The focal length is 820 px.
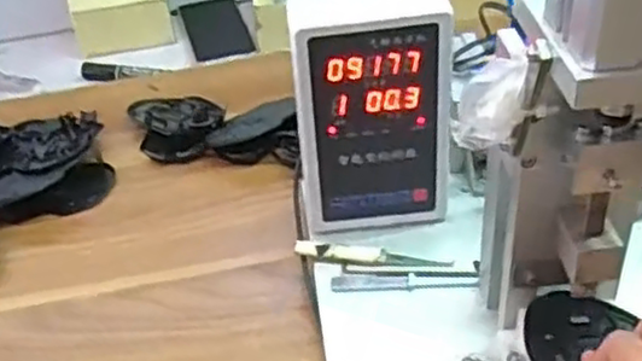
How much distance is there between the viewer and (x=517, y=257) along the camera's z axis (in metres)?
0.492

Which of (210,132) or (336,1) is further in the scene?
(210,132)

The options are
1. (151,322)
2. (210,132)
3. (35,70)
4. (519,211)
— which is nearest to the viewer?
(519,211)

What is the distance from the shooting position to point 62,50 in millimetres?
1008

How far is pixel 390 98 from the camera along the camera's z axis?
58.3 cm

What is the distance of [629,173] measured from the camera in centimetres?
43.7

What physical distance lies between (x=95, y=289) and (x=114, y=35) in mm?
441

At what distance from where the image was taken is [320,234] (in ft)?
2.101

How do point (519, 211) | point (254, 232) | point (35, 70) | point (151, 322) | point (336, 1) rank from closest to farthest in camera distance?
point (519, 211) → point (336, 1) → point (151, 322) → point (254, 232) → point (35, 70)

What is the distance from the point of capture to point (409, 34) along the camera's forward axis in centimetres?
55.8

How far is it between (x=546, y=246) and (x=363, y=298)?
153 mm

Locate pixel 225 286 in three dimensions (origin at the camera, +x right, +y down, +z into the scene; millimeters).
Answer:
(-77, 86, 653)

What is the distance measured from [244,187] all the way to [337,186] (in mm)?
155

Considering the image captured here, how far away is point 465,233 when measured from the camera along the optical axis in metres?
0.632

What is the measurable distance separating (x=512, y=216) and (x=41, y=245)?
16.15 inches

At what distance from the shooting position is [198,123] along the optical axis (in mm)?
799

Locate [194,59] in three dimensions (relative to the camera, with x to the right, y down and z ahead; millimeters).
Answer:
(-153, -146, 989)

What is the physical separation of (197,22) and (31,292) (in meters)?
0.504

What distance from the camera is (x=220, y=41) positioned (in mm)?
1019

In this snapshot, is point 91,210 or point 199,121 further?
point 199,121

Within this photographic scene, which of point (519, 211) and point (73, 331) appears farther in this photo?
point (73, 331)

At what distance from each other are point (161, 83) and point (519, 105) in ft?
1.898

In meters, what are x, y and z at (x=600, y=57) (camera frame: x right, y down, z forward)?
(0.117, -0.052, 0.357)
